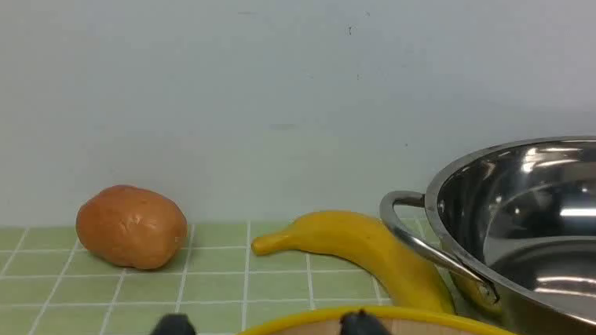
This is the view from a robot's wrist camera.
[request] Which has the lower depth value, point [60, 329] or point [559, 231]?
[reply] Point [60, 329]
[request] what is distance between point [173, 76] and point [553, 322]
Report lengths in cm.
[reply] 34.2 cm
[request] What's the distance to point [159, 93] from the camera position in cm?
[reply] 57.9 cm
